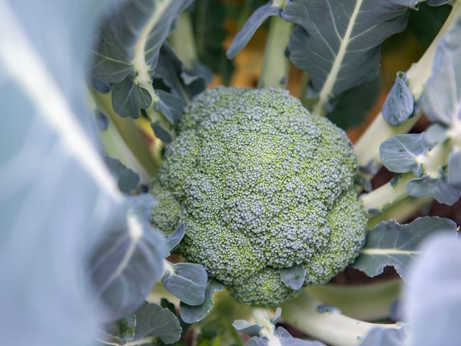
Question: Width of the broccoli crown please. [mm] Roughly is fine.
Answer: 150 mm

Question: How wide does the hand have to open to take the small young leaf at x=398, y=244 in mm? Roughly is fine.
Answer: 40 mm

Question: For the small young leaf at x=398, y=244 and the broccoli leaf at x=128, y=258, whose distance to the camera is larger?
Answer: the small young leaf

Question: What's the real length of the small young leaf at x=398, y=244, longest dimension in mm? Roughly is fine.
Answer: 73 mm

